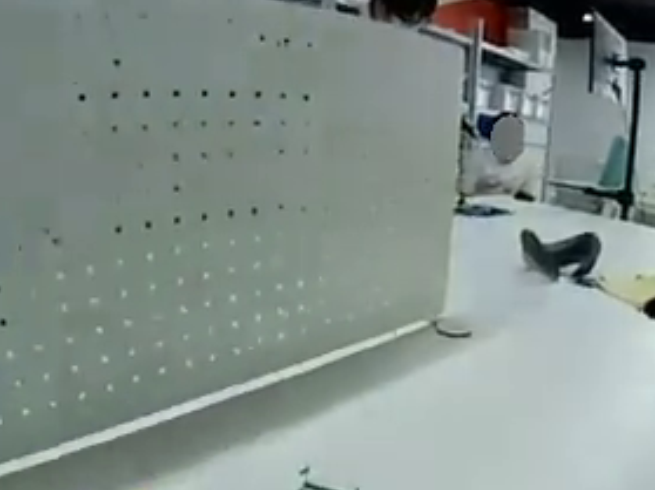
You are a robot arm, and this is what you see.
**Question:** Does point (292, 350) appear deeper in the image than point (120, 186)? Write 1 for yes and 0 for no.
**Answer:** 1

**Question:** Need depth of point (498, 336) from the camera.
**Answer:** 24.3 inches

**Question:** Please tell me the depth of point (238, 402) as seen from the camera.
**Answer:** 17.9 inches

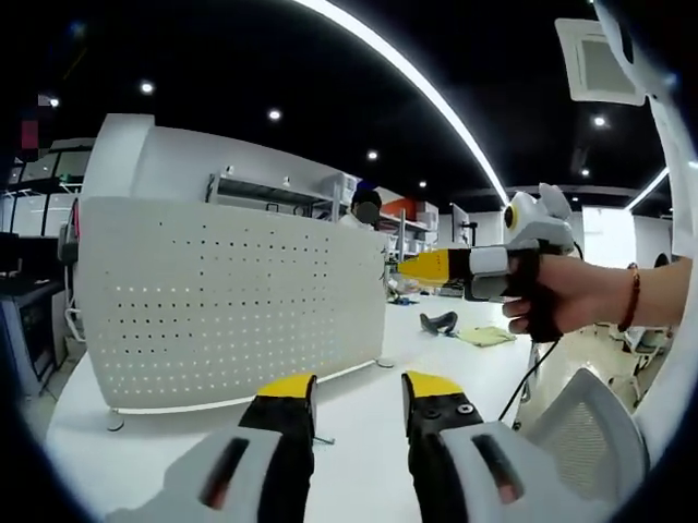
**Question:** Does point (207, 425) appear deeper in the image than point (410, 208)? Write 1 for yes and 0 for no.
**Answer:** 0

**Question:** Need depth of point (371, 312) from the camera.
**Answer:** 23.9 inches

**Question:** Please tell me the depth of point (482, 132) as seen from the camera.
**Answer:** 101.3 inches

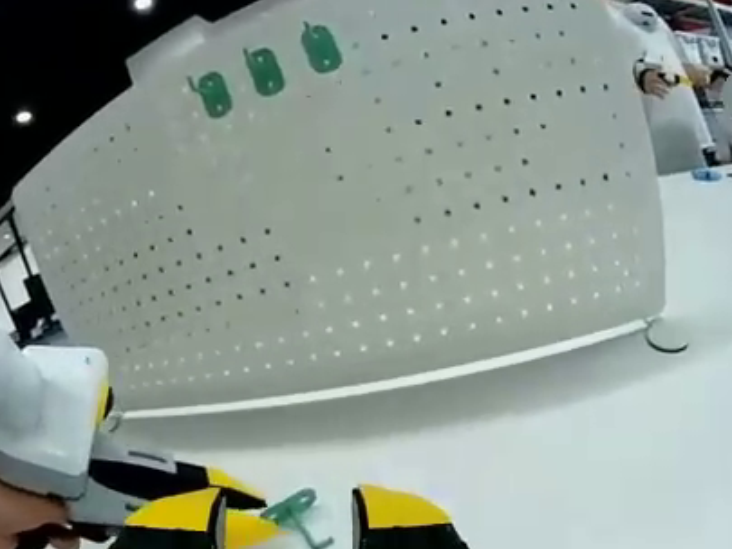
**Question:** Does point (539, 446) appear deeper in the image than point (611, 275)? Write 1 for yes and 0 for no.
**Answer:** 0

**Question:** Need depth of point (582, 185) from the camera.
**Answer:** 11.4 inches

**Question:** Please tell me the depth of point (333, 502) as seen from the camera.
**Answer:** 9.3 inches

